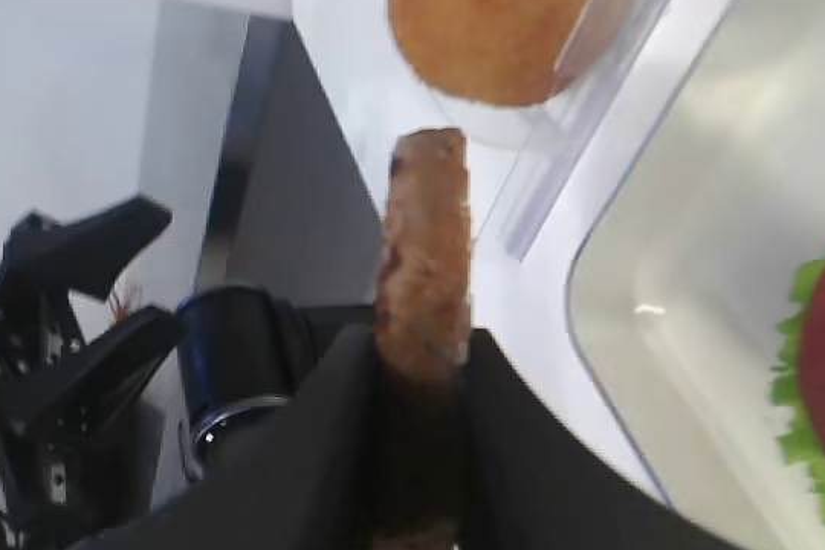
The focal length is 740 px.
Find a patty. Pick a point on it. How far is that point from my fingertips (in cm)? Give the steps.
Where the fingertips would meet: at (423, 365), depth: about 12.2 cm
Patty: at (425, 237), depth: about 10.6 cm
Ahead = object depth - fingertip depth = 10.6 - 12.2 = -1.6 cm
Right of the fingertips: about 0.0 cm
Down from the fingertips: about -2.2 cm
Total distance = sqrt(ahead^2 + right^2 + down^2) = sqrt((-1.6)^2 + 0.0^2 + (-2.2)^2) = 2.7 cm
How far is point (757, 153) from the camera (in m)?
0.249
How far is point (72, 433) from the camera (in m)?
0.327
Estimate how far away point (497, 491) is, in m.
0.074
